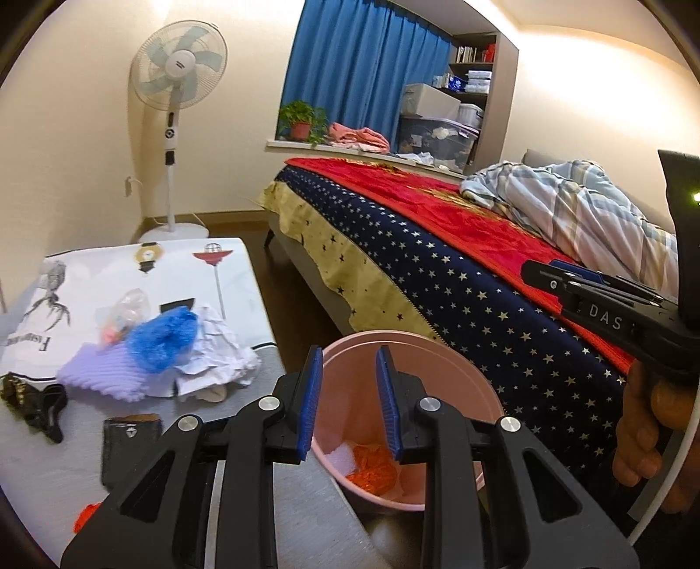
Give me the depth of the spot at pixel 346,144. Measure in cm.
The camera is 162.0 cm from the spot at pixel 346,144.
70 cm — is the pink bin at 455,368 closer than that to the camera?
Yes
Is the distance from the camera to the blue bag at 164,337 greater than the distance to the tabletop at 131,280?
No
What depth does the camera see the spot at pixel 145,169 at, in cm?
Maybe 102.4 cm.
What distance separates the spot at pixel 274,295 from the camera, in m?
Estimated at 1.015 m.
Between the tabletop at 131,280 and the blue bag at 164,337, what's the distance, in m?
They're about 0.254 m apart.
